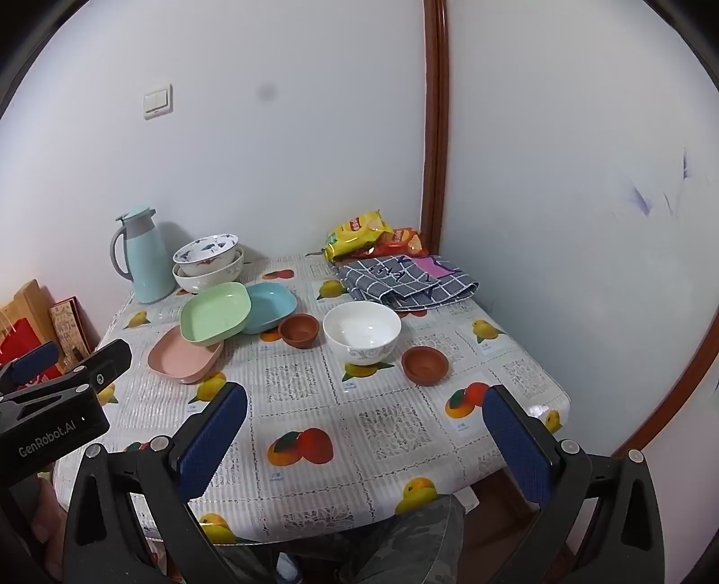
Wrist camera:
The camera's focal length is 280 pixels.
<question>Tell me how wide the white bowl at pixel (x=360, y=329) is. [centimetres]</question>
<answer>A gripper closing on the white bowl at pixel (x=360, y=329) needs an opening of about 12 centimetres.</answer>
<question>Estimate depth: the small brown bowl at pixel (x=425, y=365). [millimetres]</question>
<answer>In camera coordinates, the small brown bowl at pixel (x=425, y=365) has a depth of 422 millimetres.</answer>
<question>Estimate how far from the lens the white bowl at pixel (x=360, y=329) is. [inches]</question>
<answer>The distance between the lens and the white bowl at pixel (x=360, y=329) is 19 inches.</answer>
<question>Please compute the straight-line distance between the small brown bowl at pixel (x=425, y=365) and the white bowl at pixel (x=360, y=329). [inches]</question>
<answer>Straight-line distance, the small brown bowl at pixel (x=425, y=365) to the white bowl at pixel (x=360, y=329): 5 inches.</answer>
